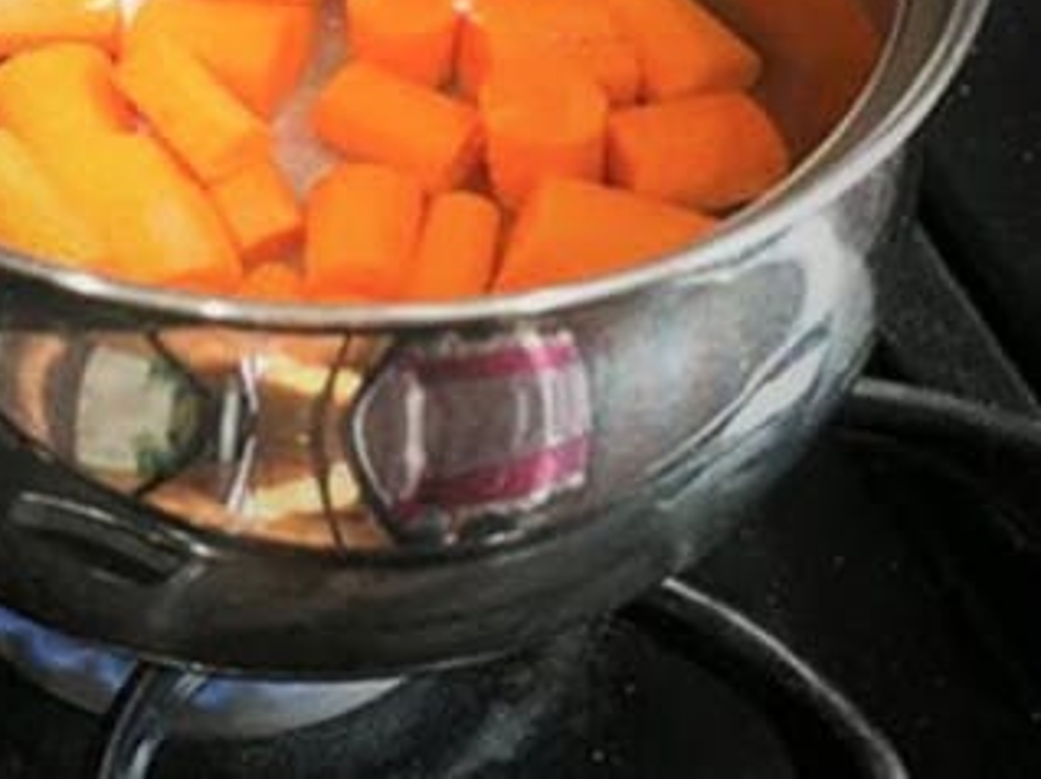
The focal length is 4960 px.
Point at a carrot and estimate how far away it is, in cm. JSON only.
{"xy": [590, 234], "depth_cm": 73.2}
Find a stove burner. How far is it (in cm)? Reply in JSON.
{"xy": [198, 702], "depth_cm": 72.7}
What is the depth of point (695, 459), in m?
0.666
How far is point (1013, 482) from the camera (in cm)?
74.0
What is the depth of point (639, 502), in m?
0.663
